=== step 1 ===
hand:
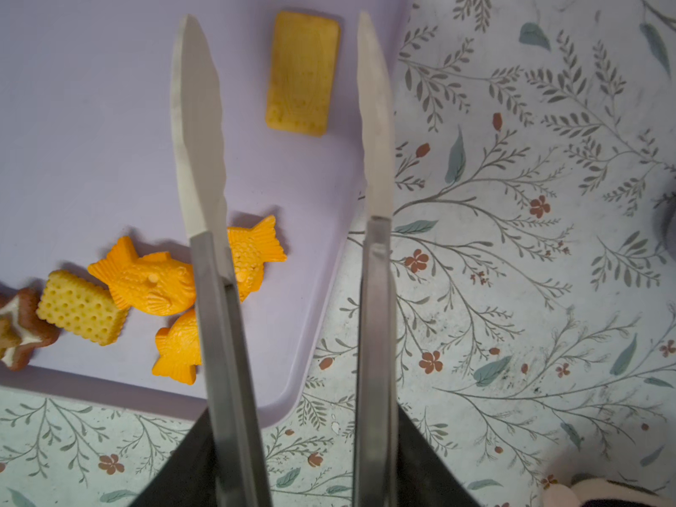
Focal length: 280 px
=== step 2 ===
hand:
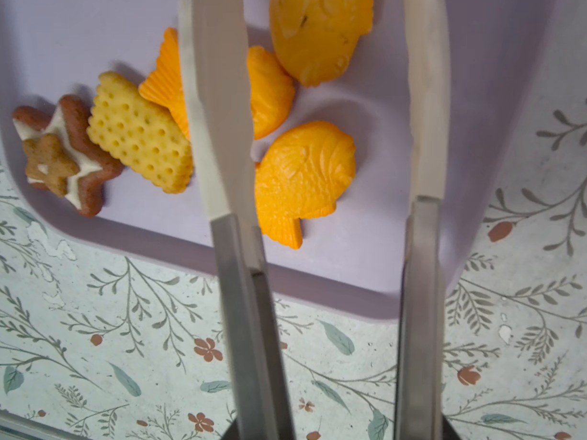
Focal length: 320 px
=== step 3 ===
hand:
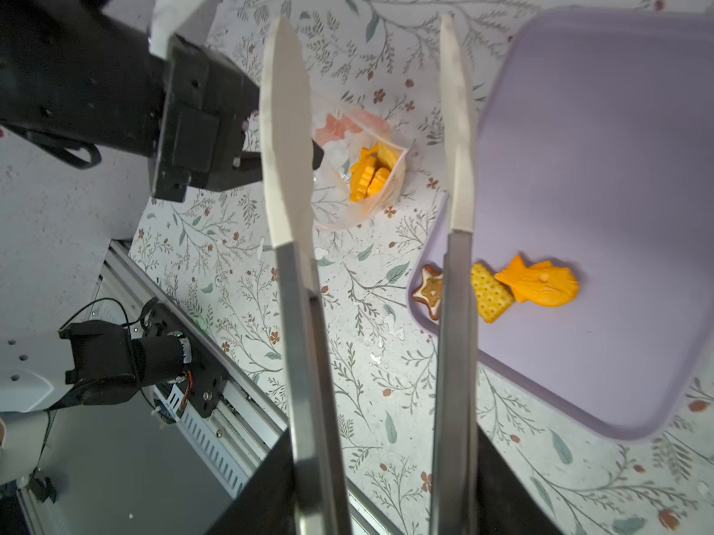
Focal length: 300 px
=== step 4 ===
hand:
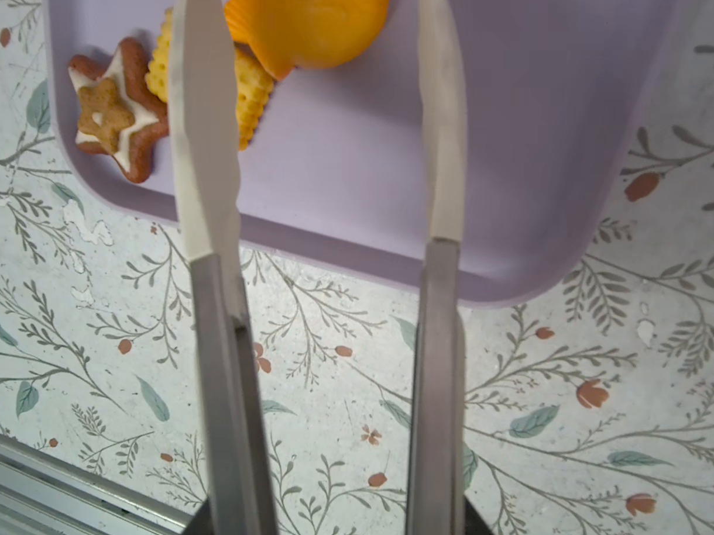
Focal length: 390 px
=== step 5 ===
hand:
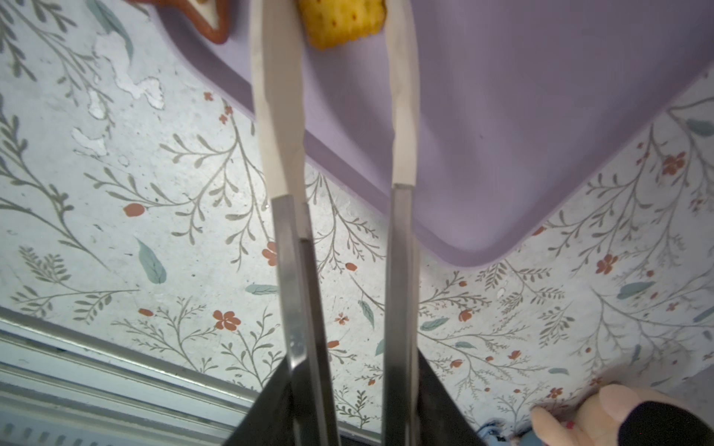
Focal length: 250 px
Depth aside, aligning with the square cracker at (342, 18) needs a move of 0.6 cm left and 11.0 cm up.
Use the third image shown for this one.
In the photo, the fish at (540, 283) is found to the right of the gripper.
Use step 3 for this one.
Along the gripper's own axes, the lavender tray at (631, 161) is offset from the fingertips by 20.7 cm right, 4.6 cm up and 19.9 cm forward.
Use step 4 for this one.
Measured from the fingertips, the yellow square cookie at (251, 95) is 13.3 cm away.
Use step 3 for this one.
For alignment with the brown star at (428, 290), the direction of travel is right.
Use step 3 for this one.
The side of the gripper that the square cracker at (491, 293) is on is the right.
